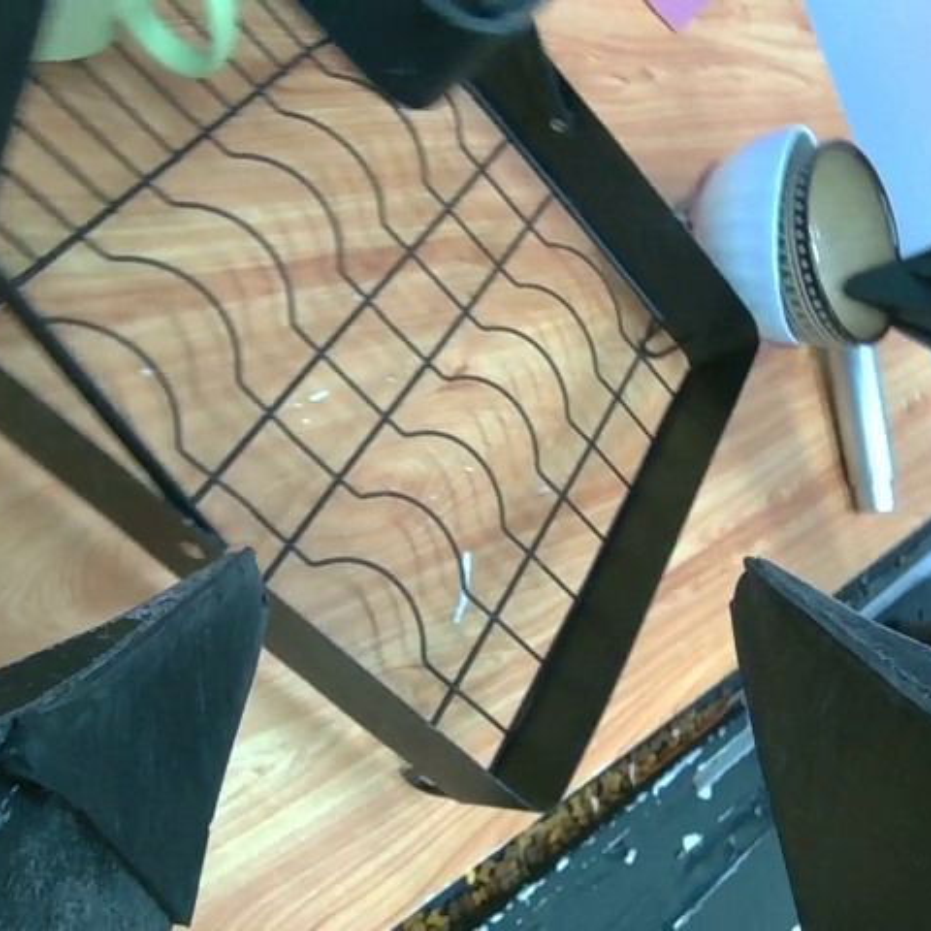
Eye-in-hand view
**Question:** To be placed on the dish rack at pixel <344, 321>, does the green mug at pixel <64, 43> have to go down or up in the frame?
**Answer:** down

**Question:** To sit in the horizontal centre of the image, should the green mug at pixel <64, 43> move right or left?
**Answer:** right

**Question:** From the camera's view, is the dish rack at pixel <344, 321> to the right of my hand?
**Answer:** no

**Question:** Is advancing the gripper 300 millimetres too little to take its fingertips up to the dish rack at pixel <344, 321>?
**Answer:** no

